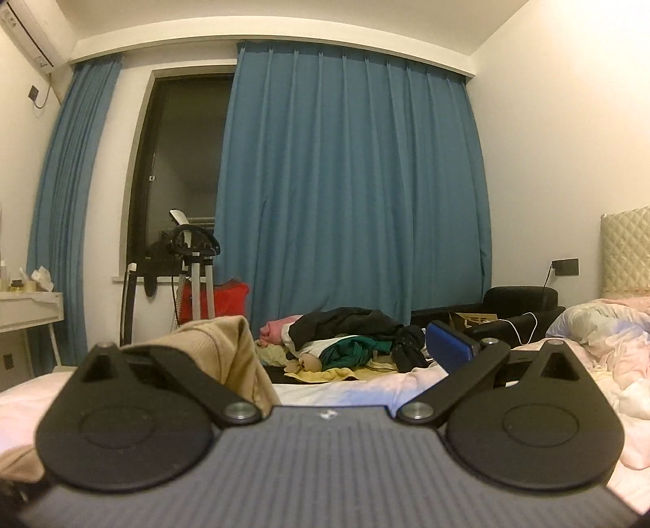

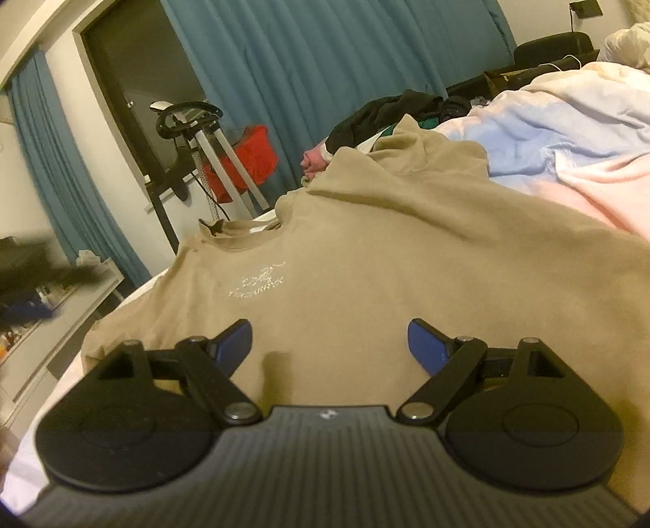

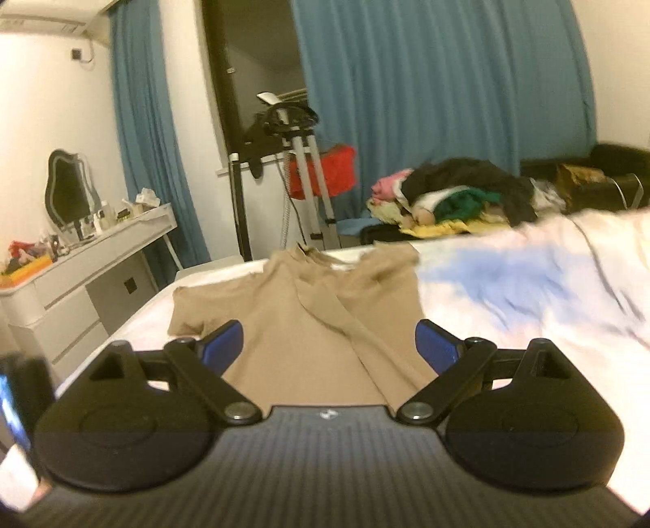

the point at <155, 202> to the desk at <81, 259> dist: 0.8 metres
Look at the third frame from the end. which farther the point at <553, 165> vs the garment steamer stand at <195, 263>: The point at <553, 165>
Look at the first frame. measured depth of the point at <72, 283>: 1.4 metres
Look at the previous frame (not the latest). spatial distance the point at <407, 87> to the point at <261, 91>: 0.7 metres
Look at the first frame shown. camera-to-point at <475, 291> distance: 1.9 metres
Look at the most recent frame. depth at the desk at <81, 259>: 1.0 metres
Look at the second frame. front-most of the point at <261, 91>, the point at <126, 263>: The point at <261, 91>
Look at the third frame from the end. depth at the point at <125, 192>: 1.6 metres
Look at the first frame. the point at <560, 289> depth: 1.3 metres
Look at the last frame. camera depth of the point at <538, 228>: 0.6 metres
